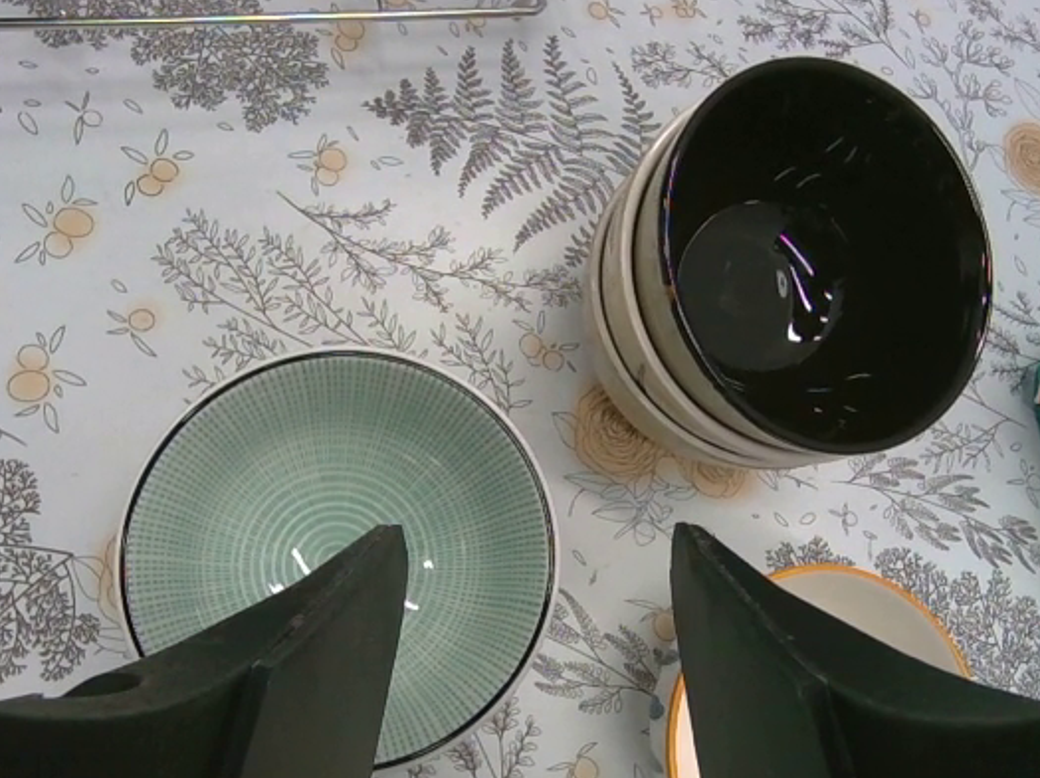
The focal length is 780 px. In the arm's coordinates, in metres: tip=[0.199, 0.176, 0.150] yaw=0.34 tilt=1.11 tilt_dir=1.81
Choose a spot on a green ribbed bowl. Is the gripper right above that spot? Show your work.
Green ribbed bowl: pixel (333, 495)
Where the gripper would land: (473, 575)
Error right in the picture ≈ -0.044 m
Error up in the picture ≈ 0.025 m
Picture right, in the arm's axes = (cos(yaw), sin(yaw)) = (cos(0.34), sin(0.34)) = (0.943, 0.333)
Picture up, in the arm's axes = (-sin(yaw), cos(yaw)) = (-0.333, 0.943)
Move = error right × picture right + error up × picture up = -0.044 × (0.943, 0.333) + 0.025 × (-0.333, 0.943) = (-0.050, 0.009) m
Target = tip + move = (0.199, 0.176) + (-0.050, 0.009) = (0.149, 0.185) m
Distance to move = √((-0.050)² + 0.009²) = 0.051 m
Lined up (within 0.02 m)? 0.051 ≥ 0.02, so no
